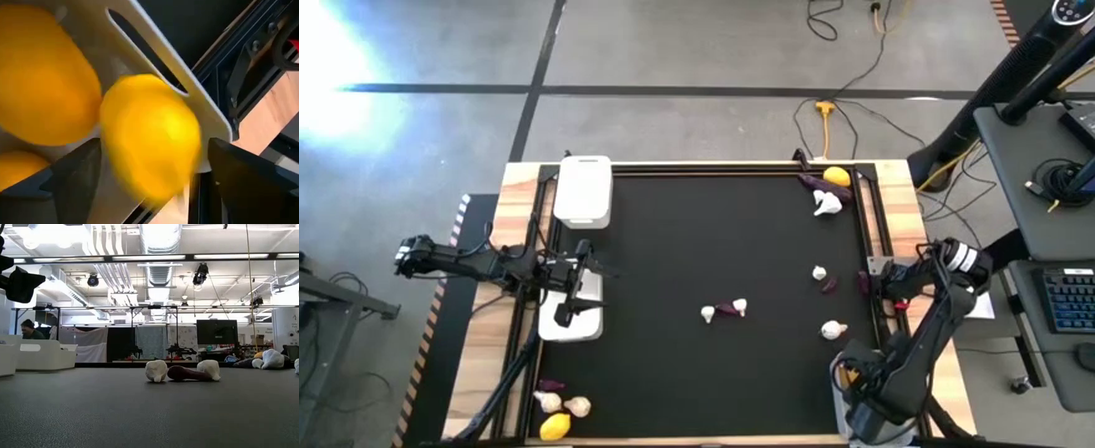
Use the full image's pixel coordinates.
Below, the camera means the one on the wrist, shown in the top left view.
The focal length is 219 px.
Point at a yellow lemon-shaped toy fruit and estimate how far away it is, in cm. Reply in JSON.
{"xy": [151, 133], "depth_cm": 8.4}
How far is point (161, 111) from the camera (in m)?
0.086
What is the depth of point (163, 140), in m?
0.084
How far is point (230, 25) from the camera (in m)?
0.186
